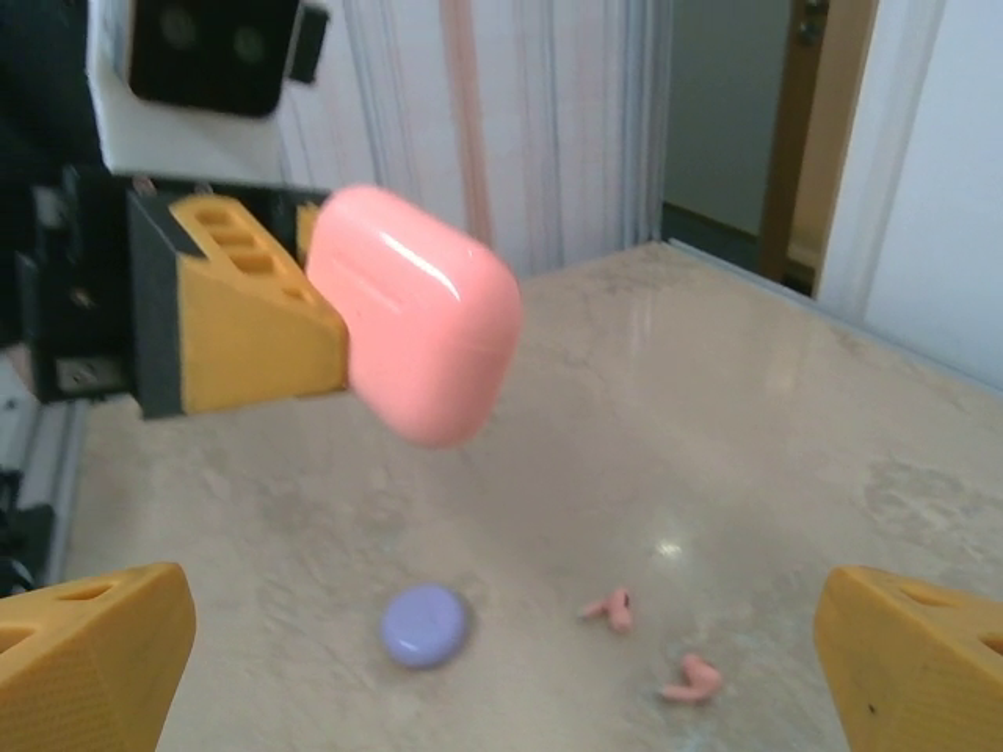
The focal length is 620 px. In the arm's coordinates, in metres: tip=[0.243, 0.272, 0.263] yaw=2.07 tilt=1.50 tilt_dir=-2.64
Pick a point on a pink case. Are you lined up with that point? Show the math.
Pink case: at (416, 314)
Spot straight below the gripper: below the image
Offset right in the image ≈ -0.015 m
Offset up in the image ≈ 0.041 m
Image right, in the arm's axes = (cos(yaw), sin(yaw)) = (cos(2.07), sin(2.07)) = (-0.479, 0.878)
Image up, in the arm's axes = (-sin(yaw), cos(yaw)) = (-0.878, -0.479)
Move = offset right × image right + offset up × image up = -0.015 × (-0.479, 0.878) + 0.041 × (-0.878, -0.479) = (-0.029, -0.033) m
Goal = tip + move = (0.243, 0.272) + (-0.029, -0.033) = (0.214, 0.239) m
Length of the move = √((-0.029)² + (-0.033)²) = 0.044 m
Lined up (within 0.02 m)? 0.044 ≥ 0.02, so no
